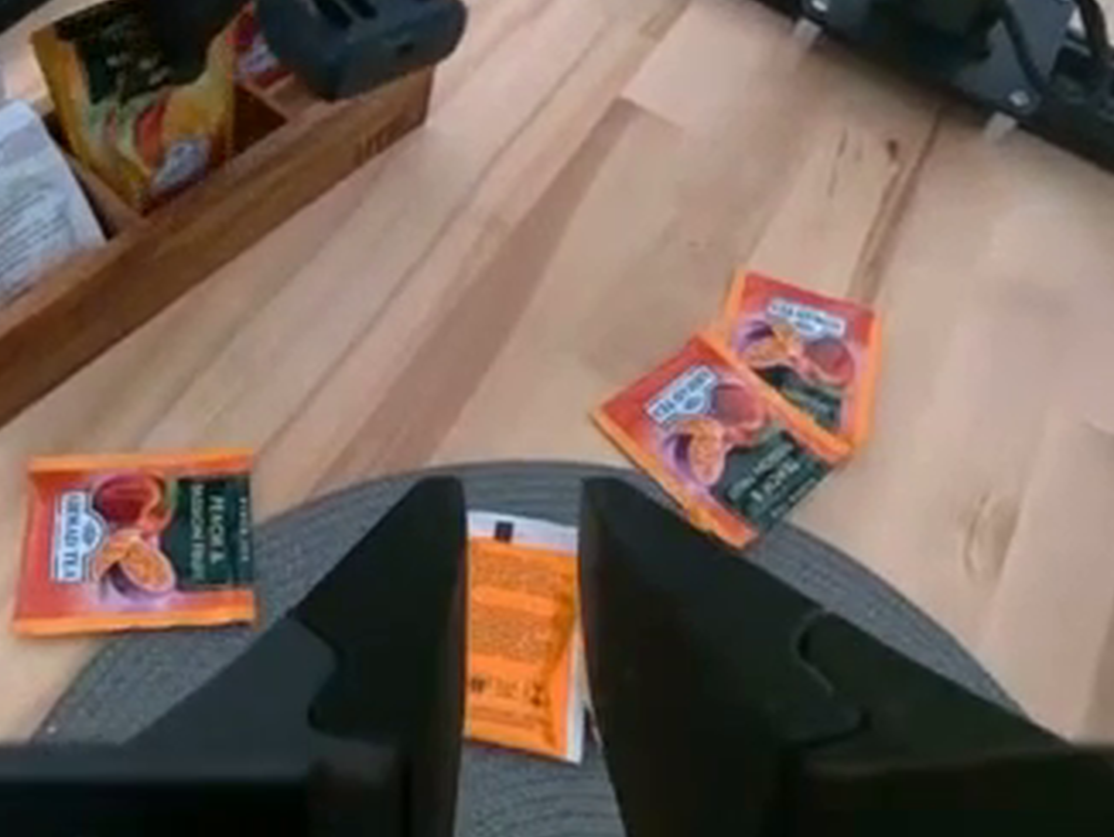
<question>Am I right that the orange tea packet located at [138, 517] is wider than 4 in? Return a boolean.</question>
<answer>false</answer>
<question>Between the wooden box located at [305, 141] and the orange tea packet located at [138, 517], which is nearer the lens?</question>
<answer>the orange tea packet</answer>
